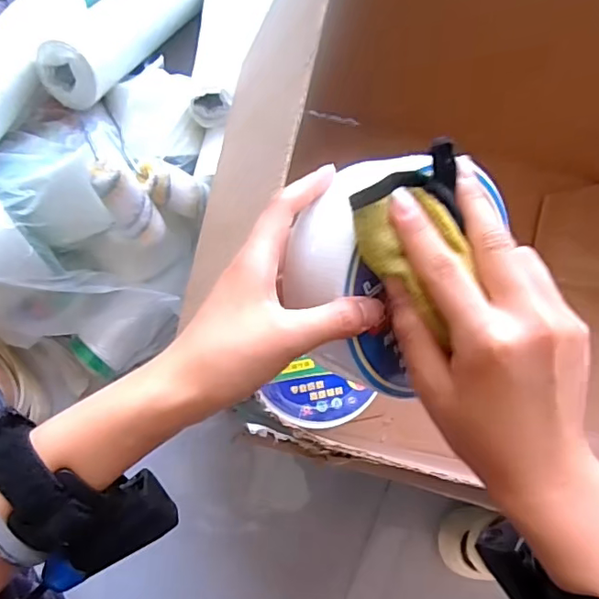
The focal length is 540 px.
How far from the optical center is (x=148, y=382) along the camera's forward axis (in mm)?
238

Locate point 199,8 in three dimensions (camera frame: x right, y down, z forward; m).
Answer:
(-0.129, -0.357, 0.720)

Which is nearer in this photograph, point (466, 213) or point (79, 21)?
point (466, 213)

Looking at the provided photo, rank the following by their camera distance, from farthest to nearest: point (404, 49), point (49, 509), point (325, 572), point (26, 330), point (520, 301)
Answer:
point (404, 49)
point (325, 572)
point (26, 330)
point (520, 301)
point (49, 509)

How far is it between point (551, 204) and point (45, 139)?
644 millimetres

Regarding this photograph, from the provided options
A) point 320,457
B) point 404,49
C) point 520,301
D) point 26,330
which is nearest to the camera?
point 520,301

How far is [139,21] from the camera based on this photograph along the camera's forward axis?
67.4cm

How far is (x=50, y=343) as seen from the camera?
0.688 m

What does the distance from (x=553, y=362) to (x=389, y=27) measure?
2.121ft

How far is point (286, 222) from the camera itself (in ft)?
0.916

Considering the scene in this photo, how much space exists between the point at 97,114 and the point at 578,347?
540 mm

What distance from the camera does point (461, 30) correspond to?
769mm

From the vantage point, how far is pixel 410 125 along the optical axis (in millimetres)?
819

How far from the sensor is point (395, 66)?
784 millimetres

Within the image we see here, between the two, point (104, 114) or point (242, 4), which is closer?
point (104, 114)

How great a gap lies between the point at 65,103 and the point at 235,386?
490 millimetres

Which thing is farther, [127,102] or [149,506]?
[127,102]

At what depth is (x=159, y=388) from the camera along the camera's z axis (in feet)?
0.771

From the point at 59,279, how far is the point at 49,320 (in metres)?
0.071

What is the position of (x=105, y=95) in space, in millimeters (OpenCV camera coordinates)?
(-222, -227, 631)

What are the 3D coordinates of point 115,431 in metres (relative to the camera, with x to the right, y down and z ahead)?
(-0.081, 0.058, 0.227)

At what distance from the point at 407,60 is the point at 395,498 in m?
0.574

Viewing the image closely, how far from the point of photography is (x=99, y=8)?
65.1 centimetres
